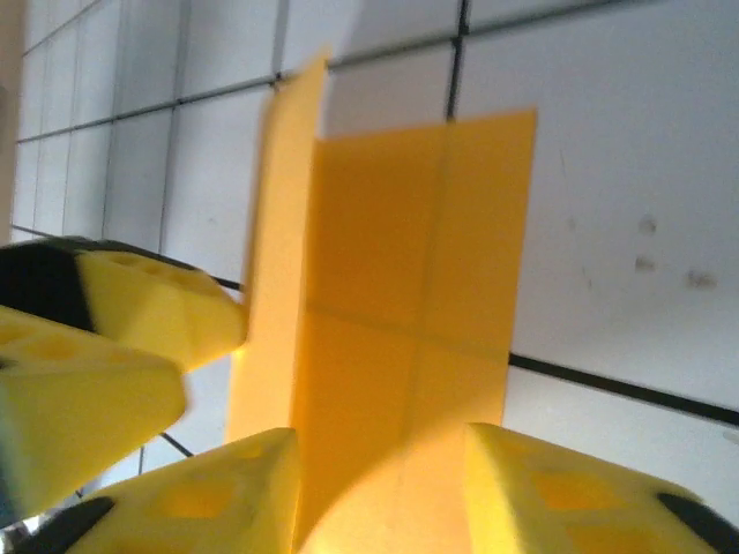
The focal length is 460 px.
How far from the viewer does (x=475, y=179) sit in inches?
5.66

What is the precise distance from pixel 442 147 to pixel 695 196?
74 millimetres

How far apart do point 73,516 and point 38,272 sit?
0.413 feet

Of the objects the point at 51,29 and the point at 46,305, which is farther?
the point at 51,29

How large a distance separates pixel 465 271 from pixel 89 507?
113 millimetres

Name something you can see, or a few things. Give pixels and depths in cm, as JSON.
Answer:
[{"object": "sheet", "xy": [416, 254], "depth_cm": 15.8}]

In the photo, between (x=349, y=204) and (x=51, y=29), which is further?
(x=51, y=29)

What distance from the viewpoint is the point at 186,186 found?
265mm

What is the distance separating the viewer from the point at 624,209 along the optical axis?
116mm

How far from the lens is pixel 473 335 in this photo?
143 mm

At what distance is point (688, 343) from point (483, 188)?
6.9cm

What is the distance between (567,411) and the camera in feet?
0.405

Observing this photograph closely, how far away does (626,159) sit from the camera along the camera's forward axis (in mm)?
116

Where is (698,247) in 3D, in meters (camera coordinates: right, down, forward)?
(0.077, -0.008, 0.105)

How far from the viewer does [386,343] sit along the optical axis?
0.542 feet

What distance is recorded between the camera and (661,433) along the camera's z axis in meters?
0.109

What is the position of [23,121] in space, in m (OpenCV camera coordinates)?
(-0.400, -0.186, 0.523)

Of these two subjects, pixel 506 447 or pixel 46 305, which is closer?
pixel 506 447
